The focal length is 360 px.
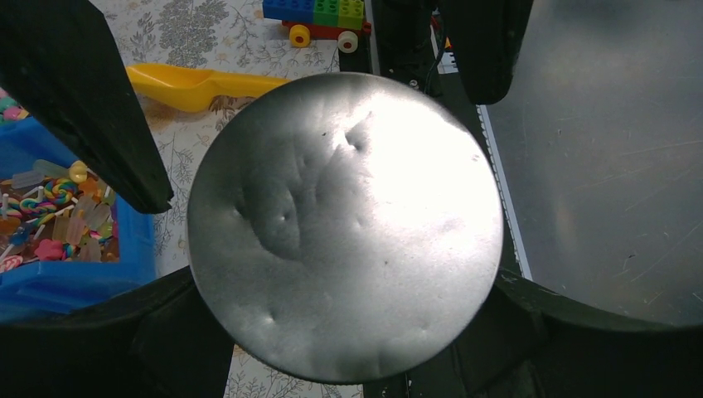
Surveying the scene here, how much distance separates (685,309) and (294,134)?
1.335 ft

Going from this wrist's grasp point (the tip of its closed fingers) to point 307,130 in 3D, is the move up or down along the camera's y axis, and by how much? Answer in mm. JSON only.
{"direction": "up", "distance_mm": 38}

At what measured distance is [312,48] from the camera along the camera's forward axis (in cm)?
48.1

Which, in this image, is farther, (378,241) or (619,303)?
(619,303)

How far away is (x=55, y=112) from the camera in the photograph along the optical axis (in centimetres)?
6.1

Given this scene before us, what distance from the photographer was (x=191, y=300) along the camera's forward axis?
9.2cm

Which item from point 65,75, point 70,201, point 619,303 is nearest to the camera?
point 65,75

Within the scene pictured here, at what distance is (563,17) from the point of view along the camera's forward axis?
482mm

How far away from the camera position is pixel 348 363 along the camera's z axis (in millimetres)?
83

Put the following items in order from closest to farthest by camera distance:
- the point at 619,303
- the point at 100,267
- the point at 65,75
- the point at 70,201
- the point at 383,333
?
the point at 65,75, the point at 383,333, the point at 100,267, the point at 619,303, the point at 70,201

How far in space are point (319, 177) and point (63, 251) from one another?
37.7cm

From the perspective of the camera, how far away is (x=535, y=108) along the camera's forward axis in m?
0.421

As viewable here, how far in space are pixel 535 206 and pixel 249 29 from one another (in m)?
0.440

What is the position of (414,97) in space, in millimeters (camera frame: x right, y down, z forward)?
(17, -29, 100)

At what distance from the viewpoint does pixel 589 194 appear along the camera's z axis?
0.372 m

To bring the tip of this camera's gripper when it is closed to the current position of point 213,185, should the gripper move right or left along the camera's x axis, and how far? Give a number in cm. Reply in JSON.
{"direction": "left", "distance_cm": 3.4}

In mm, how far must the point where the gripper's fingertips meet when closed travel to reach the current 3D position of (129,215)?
272

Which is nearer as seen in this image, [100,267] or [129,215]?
[100,267]

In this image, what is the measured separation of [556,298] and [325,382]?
0.059m

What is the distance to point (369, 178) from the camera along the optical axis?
93 mm

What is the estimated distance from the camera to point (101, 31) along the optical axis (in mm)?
83

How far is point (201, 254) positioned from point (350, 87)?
60 mm

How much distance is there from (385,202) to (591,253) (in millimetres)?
344

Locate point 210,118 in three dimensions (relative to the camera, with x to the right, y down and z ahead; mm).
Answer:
(-176, -104, 440)

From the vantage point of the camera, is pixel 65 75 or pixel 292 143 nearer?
pixel 65 75

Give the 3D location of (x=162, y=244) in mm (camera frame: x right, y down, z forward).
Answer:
(-200, 44, 373)

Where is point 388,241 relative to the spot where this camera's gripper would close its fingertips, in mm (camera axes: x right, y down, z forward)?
(11, -9, -60)
